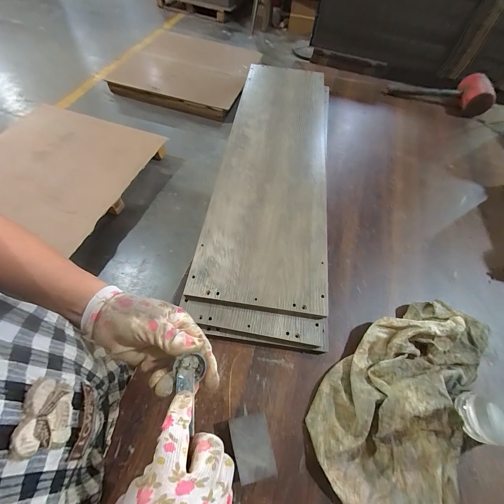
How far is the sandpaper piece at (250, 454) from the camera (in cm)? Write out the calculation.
Edge pixels: (243, 415), (258, 481)
Real size ≈ 9.1 cm
Size in the image = √((258 - 243)² + (481 - 415)²) = 68 px
Focal length ≈ 240 px
Depth = focal length · real size / size in the image = 240 · 9.1 / 68 = 32.1 cm
